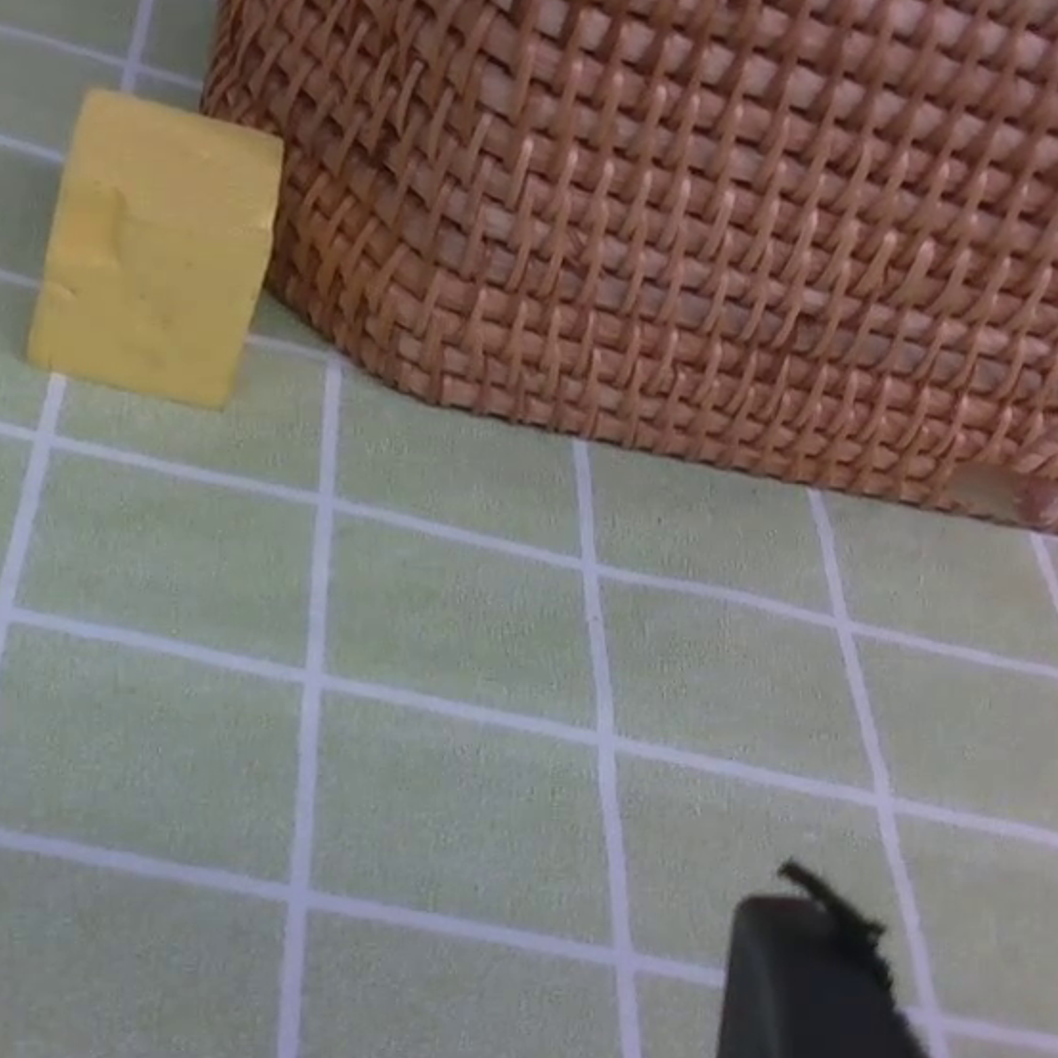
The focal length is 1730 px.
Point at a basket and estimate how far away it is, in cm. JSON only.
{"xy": [944, 190], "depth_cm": 27.4}
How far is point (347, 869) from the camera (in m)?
0.23
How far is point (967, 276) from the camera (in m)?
0.28
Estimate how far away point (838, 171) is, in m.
0.27
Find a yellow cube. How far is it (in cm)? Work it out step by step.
Position in the image: (161, 232)
Endpoints: (122, 389), (191, 114)
Size in the image = sqrt((191 - 122)^2 + (389 - 114)^2) = 284 px
Real size: about 4.6 cm
Depth = focal length * real size / size in the image = 1730 * 4.6 / 284 = 28.0 cm
